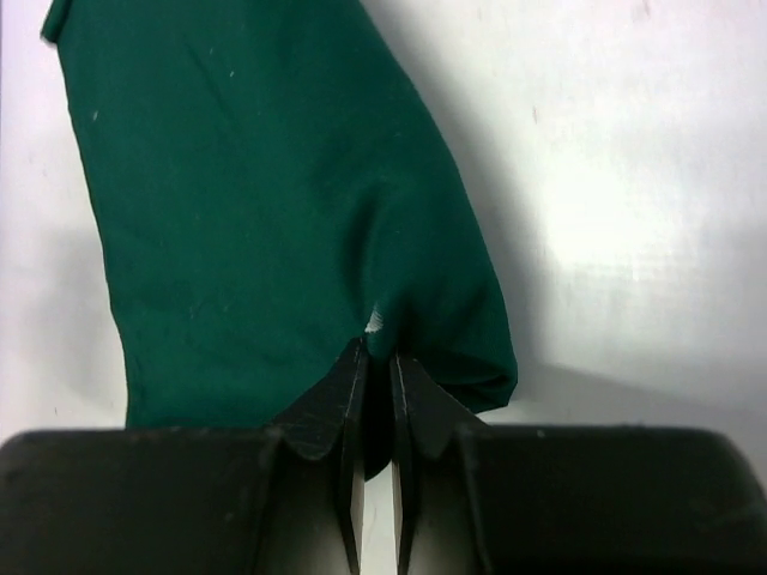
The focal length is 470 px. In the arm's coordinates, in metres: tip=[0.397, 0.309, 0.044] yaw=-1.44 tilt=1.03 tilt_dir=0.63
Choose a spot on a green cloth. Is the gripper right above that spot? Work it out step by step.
Green cloth: at (278, 197)
Where the gripper would land: (426, 336)
Gap right in the picture ≈ -0.070 m
Gap up in the picture ≈ 0.057 m
Picture right, in the arm's axes = (cos(yaw), sin(yaw)) = (cos(-1.44), sin(-1.44)) = (0.130, -0.991)
Picture up, in the arm's axes = (-sin(yaw), cos(yaw)) = (0.991, 0.130)
Move = gap right × picture right + gap up × picture up = -0.070 × (0.130, -0.991) + 0.057 × (0.991, 0.130) = (0.047, 0.077) m
Goal = tip + move = (0.397, 0.309) + (0.047, 0.077) = (0.444, 0.386) m
Length of the move = √(0.047² + 0.077²) = 0.090 m
Lined up (within 0.02 m)? 0.090 ≥ 0.02, so no
